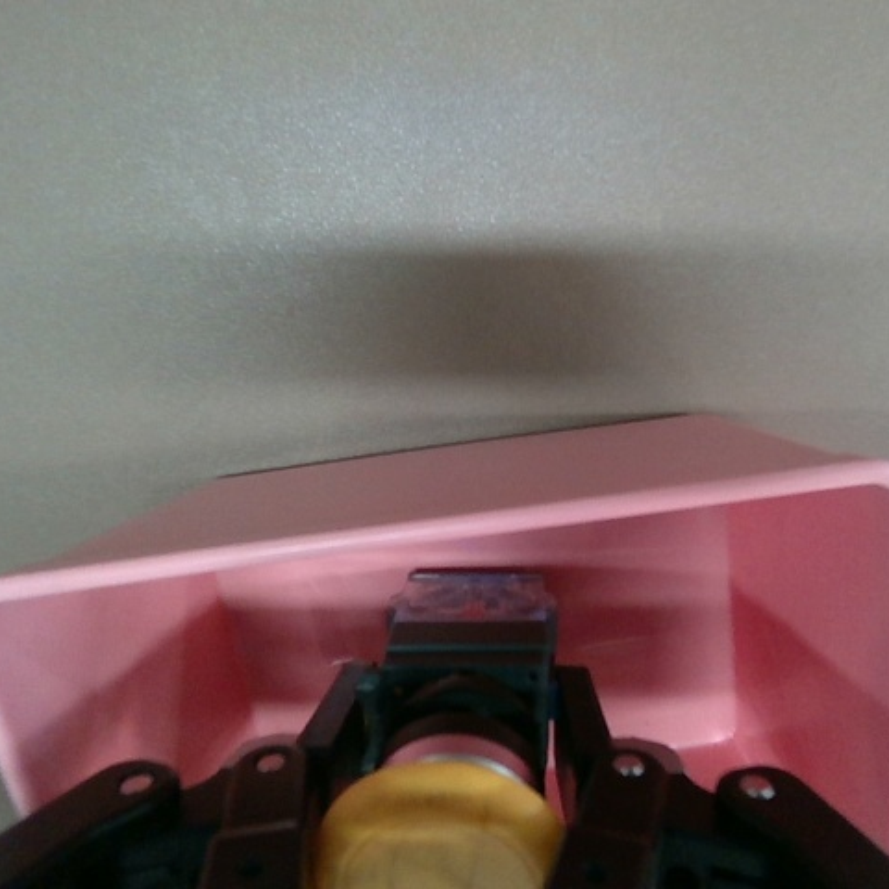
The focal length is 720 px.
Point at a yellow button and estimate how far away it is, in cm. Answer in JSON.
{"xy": [445, 836], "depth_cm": 9.8}
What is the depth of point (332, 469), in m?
0.165
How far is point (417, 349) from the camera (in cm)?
17.0
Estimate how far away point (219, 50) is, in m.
0.152
